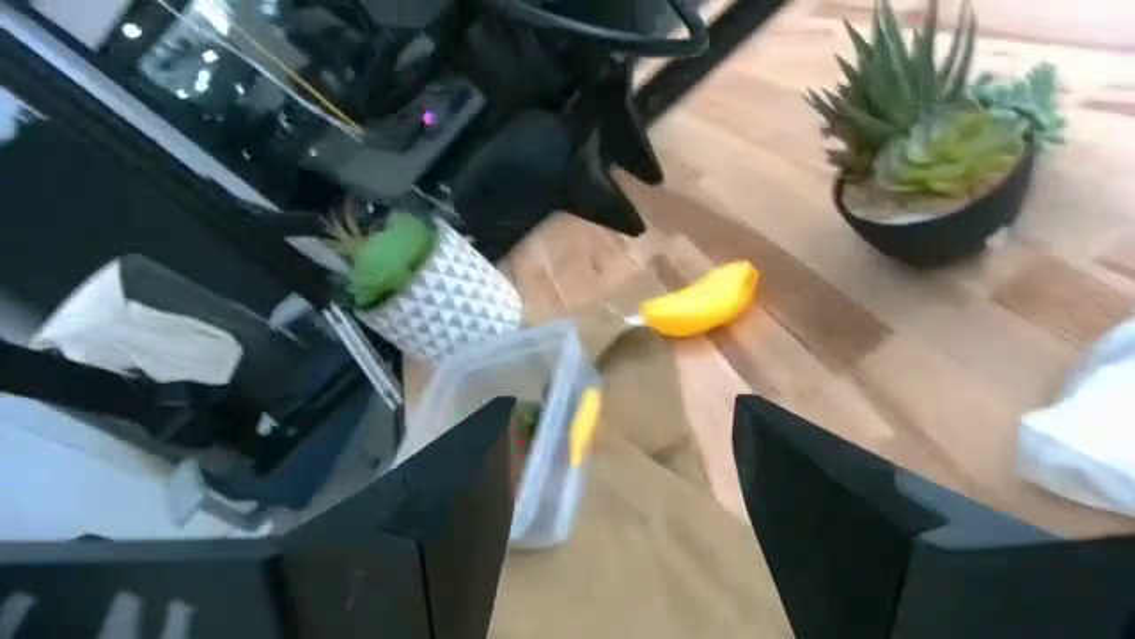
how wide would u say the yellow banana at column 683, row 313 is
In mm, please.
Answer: 37 millimeters
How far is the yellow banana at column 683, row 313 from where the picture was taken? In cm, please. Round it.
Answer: 43 centimeters
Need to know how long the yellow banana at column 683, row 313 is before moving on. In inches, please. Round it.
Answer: 3 inches
